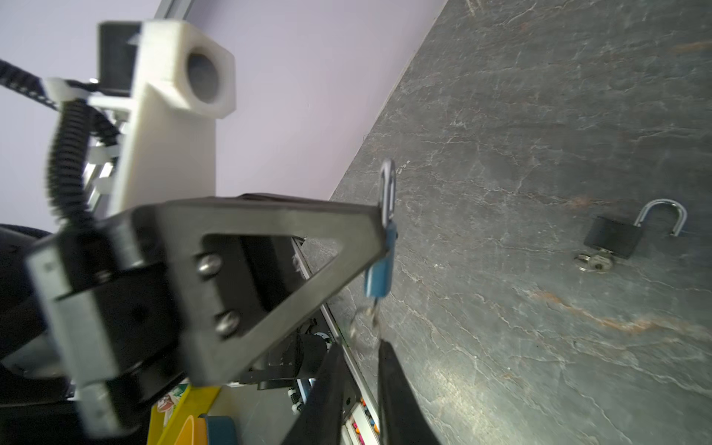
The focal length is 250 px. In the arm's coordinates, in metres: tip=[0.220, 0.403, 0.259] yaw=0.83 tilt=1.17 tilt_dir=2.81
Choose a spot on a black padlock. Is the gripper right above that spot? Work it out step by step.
Black padlock: pixel (612, 240)
Where the gripper would land: (357, 356)
Error right in the image ≈ 0.102 m
Error up in the image ≈ 0.090 m
Image right, in the arm's axes = (cos(yaw), sin(yaw)) = (cos(0.83), sin(0.83)) = (0.675, 0.738)
Image up, in the arm's axes = (-sin(yaw), cos(yaw)) = (-0.738, 0.675)
Move = error right * image right + error up * image up = 0.102 * (0.675, 0.738) + 0.090 * (-0.738, 0.675) = (0.002, 0.136) m
New position = tip + move = (0.220, 0.403) + (0.002, 0.136) = (0.222, 0.539) m
Distance to move = sqrt(0.002^2 + 0.136^2) = 0.136 m
Lined up (within 0.02 m)? 0.136 >= 0.02, so no
